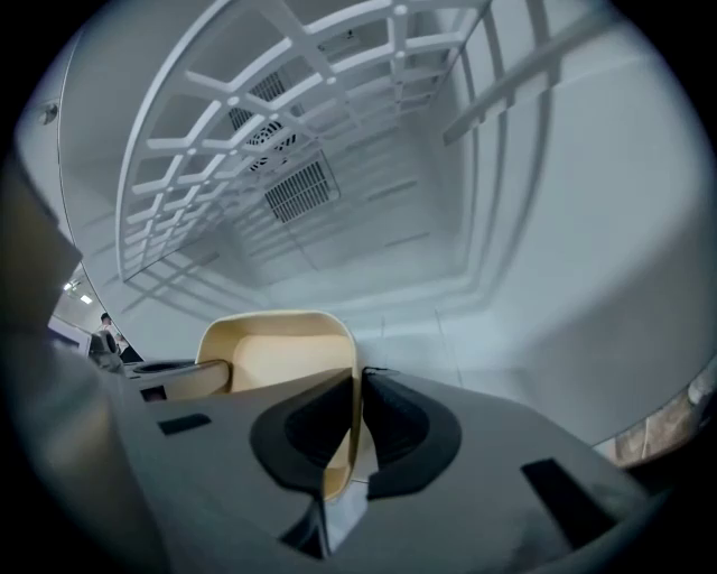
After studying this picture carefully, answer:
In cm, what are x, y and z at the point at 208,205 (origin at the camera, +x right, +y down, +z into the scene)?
(-15.6, -8.3, 13.2)

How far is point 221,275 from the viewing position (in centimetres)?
23.6

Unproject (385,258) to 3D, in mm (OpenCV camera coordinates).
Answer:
(34, -34, 215)

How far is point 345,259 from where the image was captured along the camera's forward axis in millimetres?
227

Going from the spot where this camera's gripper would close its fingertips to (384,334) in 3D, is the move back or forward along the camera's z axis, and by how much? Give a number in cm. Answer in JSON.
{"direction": "forward", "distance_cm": 8.1}

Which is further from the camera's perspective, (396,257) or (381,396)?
(396,257)

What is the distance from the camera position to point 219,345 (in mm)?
146

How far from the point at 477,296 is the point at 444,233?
8.1cm

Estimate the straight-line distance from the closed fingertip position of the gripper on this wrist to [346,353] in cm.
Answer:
3.3

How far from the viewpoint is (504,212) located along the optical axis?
0.081 m

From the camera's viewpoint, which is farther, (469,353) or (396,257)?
(396,257)

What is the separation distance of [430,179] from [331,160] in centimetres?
11.1

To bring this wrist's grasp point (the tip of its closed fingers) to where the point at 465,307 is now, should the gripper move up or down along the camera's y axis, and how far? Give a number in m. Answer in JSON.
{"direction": "up", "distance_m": 0.028}

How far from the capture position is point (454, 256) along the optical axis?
190mm

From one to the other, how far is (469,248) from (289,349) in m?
0.211

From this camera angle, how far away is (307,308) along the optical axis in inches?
11.31

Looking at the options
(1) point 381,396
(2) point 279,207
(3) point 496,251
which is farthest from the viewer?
(2) point 279,207

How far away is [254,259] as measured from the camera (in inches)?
9.99

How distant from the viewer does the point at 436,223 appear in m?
0.178

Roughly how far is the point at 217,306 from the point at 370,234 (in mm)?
257

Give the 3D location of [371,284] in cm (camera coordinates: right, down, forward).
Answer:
(1.7, -0.1, 23.8)

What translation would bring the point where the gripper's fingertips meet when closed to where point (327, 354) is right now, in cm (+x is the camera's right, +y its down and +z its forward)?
(-2.1, 0.9, 3.5)

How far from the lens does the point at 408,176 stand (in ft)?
0.519

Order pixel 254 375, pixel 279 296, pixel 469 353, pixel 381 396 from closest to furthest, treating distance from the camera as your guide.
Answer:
pixel 381 396
pixel 469 353
pixel 254 375
pixel 279 296

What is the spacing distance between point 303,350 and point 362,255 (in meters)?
0.135

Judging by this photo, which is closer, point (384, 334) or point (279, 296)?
point (384, 334)

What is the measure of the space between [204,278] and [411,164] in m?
0.321
